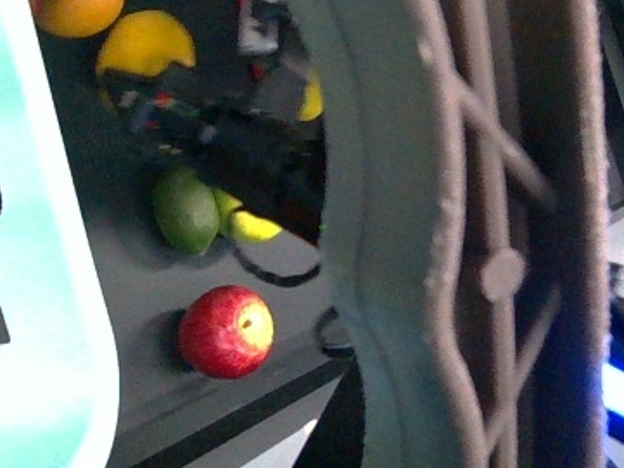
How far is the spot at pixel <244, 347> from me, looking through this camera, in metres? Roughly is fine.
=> 0.59 m
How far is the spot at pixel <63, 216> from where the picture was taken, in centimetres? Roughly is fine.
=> 22 cm
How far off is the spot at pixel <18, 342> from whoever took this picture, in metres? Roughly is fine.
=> 0.24 m
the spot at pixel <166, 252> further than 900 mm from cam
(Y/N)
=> N
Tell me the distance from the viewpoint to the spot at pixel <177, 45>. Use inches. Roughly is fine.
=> 24 in
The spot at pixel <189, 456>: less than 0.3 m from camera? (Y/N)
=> N
